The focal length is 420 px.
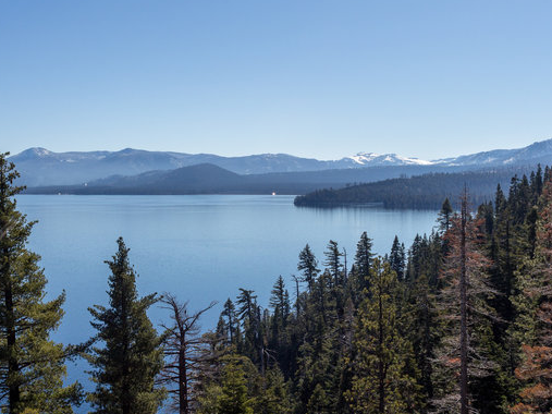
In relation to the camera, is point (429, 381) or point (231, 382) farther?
point (429, 381)

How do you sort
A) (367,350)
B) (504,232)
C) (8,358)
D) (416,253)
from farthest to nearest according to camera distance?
(416,253)
(504,232)
(367,350)
(8,358)

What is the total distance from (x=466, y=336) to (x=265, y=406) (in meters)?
14.7

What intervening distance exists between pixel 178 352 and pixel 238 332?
37.7 m

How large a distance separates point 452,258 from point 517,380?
11526mm

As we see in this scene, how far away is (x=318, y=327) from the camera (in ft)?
159

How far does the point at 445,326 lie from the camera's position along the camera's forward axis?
22.4 m

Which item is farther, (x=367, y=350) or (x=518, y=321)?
(x=518, y=321)

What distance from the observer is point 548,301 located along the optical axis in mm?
26595

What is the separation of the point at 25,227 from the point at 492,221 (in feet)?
214

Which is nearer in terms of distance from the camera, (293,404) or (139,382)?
(139,382)

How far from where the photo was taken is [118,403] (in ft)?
53.9

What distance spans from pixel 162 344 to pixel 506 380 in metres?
18.3

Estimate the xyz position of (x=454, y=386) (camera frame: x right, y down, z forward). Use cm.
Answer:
(941, 945, 2297)

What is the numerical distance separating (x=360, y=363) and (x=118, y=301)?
10.6 meters

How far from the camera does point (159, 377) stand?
19.7 metres

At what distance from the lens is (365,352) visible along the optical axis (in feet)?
64.3

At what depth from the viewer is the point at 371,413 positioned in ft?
59.8

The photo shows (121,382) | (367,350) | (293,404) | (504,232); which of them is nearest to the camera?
(121,382)

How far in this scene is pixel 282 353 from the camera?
55.5 metres

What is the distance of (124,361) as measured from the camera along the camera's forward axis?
53.8 ft

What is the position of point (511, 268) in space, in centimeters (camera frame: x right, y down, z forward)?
(2013, 524, 3716)

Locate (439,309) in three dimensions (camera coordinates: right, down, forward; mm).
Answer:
(5955, 3749, 15801)
